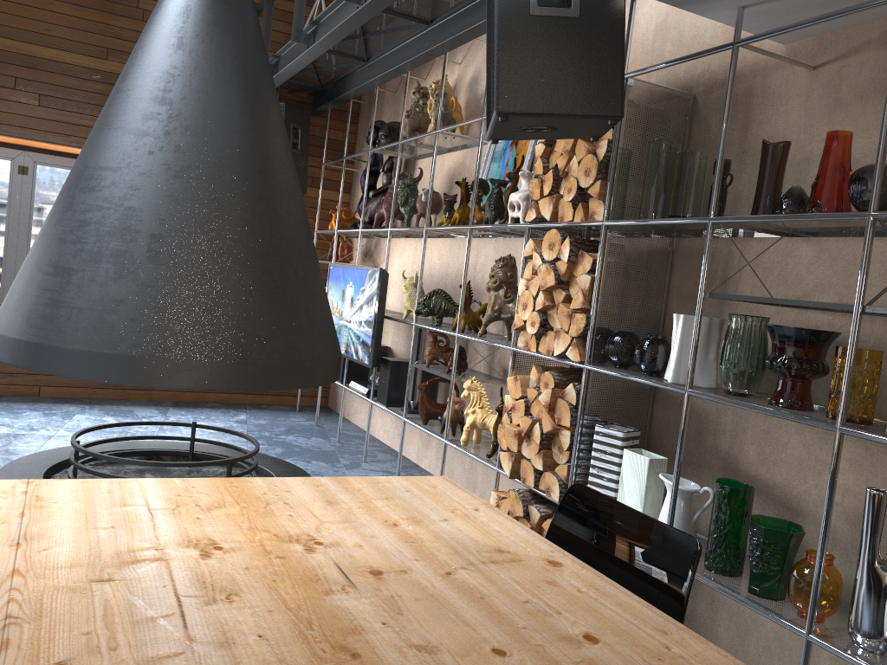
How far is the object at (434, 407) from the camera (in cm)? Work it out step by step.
Opposite edges: (442, 377), (442, 429)
Real size ~ 30.3 cm
Size in pixels = 429 - 377 = 52 px
Focal length ~ 770 px
Depth = focal length * real size / size in pixels = 770 * 30.3 / 52 = 448.7 cm
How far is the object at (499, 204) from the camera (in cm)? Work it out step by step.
Opposite edges: (499, 179), (492, 224)
Real size ~ 23.6 cm
Size in pixels = sqrt((499 - 492)**2 + (224 - 179)**2) = 46 px
Depth = focal length * real size / size in pixels = 770 * 23.6 / 46 = 395.0 cm
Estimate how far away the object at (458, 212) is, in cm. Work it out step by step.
Opposite edges: (458, 187), (458, 225)
Real size ~ 22.3 cm
Size in pixels = 225 - 187 = 38 px
Depth = focal length * real size / size in pixels = 770 * 22.3 / 38 = 451.9 cm
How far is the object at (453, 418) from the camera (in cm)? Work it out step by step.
Opposite edges: (459, 397), (441, 433)
Real size ~ 22.7 cm
Size in pixels = sqrt((459 - 441)**2 + (433 - 397)**2) = 40 px
Depth = focal length * real size / size in pixels = 770 * 22.7 / 40 = 437.0 cm
